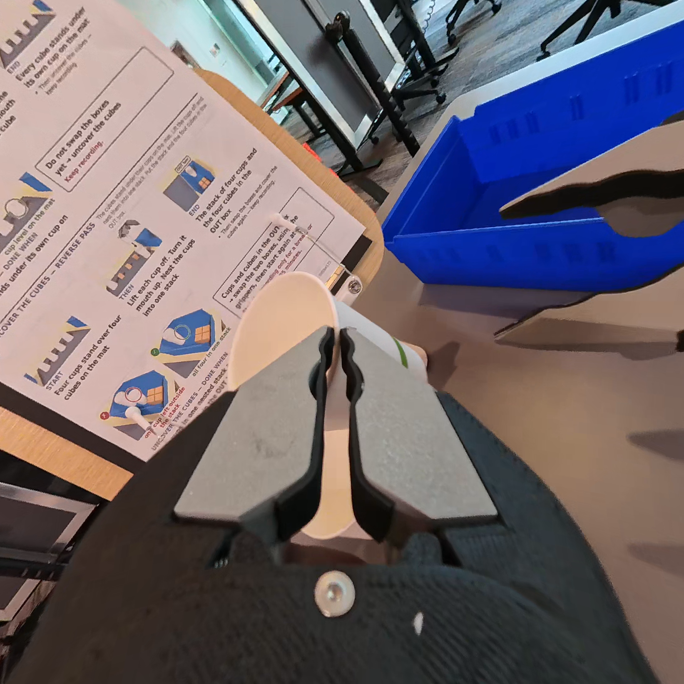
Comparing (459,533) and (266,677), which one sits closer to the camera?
(266,677)

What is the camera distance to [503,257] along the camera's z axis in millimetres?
336

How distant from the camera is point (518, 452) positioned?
28.4cm

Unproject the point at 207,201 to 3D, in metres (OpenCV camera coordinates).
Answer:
(-0.112, -0.116, 0.286)

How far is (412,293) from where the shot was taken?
48.5 centimetres

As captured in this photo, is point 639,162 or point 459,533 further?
point 639,162

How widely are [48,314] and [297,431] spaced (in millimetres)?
278

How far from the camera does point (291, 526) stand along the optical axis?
7.0 centimetres

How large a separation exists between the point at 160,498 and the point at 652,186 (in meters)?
0.21

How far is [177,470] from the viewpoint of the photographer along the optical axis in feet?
0.23

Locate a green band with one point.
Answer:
[403,354]

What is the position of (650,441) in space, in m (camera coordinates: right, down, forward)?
(0.217, 0.071, 0.235)

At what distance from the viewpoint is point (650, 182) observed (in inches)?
5.80

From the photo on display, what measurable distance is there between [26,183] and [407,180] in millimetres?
610

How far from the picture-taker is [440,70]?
9.910 feet

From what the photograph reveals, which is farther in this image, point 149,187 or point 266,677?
point 149,187

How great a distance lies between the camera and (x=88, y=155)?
26.3cm

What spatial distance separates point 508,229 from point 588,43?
0.49 metres
